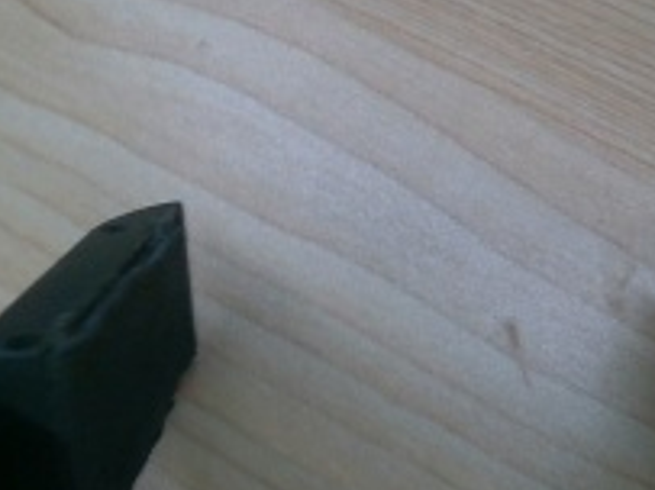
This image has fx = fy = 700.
> Is point (511,375) farther from the camera than point (401,4), or is it the other way around?
A) point (511,375)
B) point (401,4)
B
> If you measured straight from point (311,456) to point (472,172) with a ruler, what would you get?
A) 3.3 centimeters
B) 5.2 centimeters
B
> Estimate the camera's range to point (311,456).
A) 9.9 centimeters
B) 5.8 centimeters
A
> how far behind point (195,465), depth-wise, is point (117,146)?
A) 1.2 centimeters
B) 2.2 centimeters
B
> What depth would a depth sensor at the camera report for point (472,172)?
A) 5.4 centimeters
B) 2.5 centimeters
C) 11.6 centimeters
D) 25.1 centimeters
C
> What is the depth value of point (511,349)?
A) 4.9 centimeters
B) 10.3 centimeters
B
> Give an estimate of the distance between point (401,4) and point (511,349).
A) 4.0 centimeters
B) 12.2 centimeters
C) 7.0 centimeters
D) 2.3 centimeters
C
